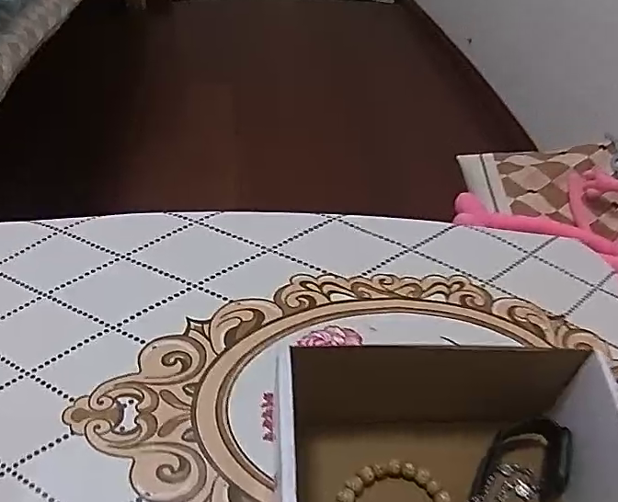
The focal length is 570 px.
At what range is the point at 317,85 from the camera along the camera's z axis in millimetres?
1615

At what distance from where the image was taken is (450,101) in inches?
64.71

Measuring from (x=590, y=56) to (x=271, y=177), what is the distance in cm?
77.3

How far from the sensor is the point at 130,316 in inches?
14.10

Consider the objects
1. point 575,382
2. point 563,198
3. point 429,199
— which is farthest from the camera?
point 429,199

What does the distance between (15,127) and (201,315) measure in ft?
4.324

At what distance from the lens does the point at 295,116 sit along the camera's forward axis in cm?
147.2

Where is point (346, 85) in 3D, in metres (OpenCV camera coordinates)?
(0.121, -0.496, 1.638)

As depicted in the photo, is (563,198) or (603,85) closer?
(563,198)

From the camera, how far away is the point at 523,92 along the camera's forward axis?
4.593ft

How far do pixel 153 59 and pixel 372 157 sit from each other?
83.8cm

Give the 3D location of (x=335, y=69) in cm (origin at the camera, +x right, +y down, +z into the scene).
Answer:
(9.7, -57.6, 172.0)

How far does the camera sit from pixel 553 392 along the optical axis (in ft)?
1.006

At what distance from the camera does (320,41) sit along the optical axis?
1.897 m

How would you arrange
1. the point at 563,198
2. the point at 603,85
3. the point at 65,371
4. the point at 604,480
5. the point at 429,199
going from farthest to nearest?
the point at 429,199, the point at 603,85, the point at 563,198, the point at 65,371, the point at 604,480

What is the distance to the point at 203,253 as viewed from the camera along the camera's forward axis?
0.407m

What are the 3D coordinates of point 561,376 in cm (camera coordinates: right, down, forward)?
(14.7, 6.3, 29.7)

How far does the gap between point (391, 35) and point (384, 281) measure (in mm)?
1841

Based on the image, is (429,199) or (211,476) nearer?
(211,476)

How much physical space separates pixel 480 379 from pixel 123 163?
3.720 feet

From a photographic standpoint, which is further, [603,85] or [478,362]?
[603,85]

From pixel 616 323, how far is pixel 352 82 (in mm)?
1377

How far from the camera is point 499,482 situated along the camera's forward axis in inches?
11.53
